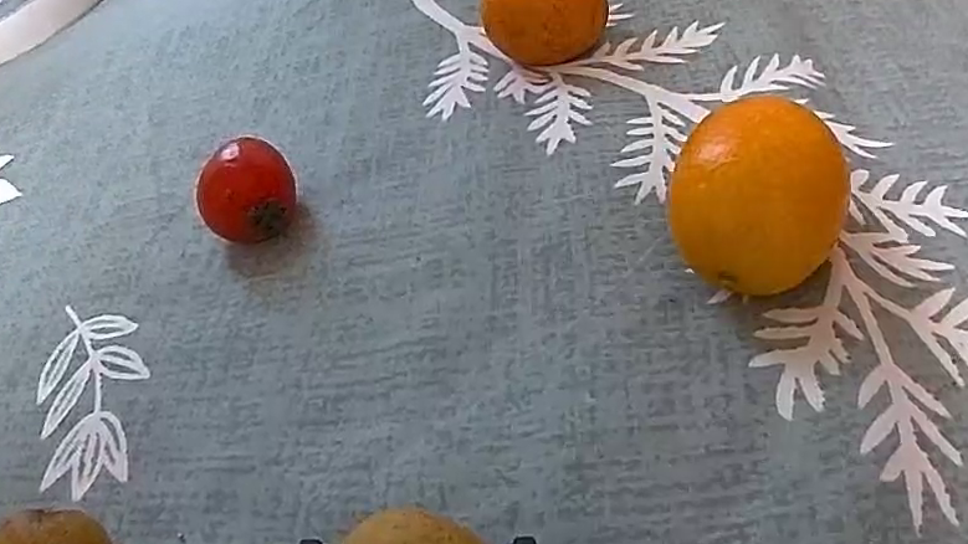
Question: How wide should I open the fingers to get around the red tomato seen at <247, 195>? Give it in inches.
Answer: about 1.1 inches

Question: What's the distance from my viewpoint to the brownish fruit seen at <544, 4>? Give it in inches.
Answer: about 8.2 inches

